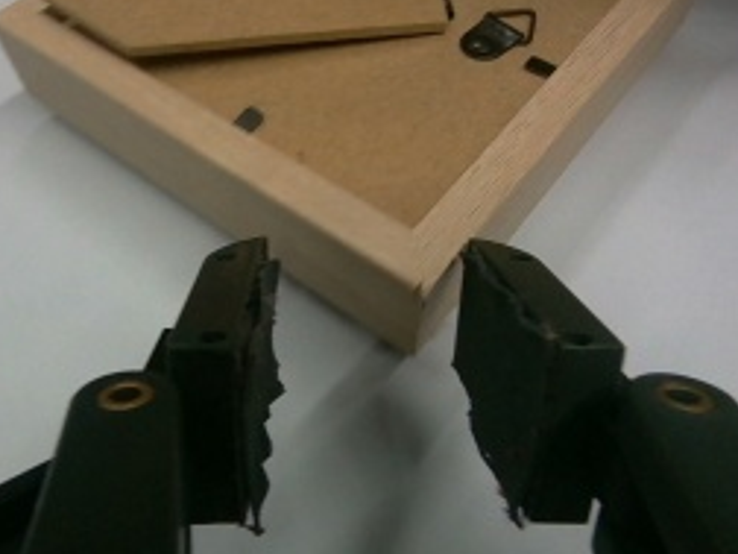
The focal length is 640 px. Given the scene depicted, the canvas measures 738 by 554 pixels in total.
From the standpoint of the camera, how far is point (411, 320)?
11.2 cm

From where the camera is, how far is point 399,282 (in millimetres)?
100

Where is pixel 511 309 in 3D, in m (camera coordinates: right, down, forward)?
(0.017, 0.004, 0.078)

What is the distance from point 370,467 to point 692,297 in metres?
0.075

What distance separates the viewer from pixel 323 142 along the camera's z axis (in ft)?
0.439

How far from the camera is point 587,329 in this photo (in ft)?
0.236

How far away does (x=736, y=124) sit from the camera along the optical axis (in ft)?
0.534

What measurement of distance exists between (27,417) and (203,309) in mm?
69

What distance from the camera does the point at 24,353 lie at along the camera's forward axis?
127mm

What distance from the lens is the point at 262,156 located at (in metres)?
0.112

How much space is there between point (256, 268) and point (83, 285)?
0.068 meters

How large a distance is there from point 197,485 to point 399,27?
115 millimetres

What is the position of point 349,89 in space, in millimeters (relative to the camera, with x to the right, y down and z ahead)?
(-5, -42, 142)

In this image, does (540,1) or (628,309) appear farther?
(540,1)

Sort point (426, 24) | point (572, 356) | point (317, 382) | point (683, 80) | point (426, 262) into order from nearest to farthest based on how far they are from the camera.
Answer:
point (572, 356), point (426, 262), point (317, 382), point (426, 24), point (683, 80)

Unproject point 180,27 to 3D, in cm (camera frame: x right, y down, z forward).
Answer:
(-4.3, -5.6, 13.9)

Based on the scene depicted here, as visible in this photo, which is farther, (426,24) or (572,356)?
(426,24)

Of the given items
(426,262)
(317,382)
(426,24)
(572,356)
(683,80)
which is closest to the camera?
(572,356)

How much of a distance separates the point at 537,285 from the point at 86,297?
0.099 m

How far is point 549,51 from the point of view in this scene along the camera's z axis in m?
0.149

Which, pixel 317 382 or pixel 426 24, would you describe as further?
pixel 426 24

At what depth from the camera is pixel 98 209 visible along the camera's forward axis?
148 mm

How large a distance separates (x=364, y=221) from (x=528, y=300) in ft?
0.137
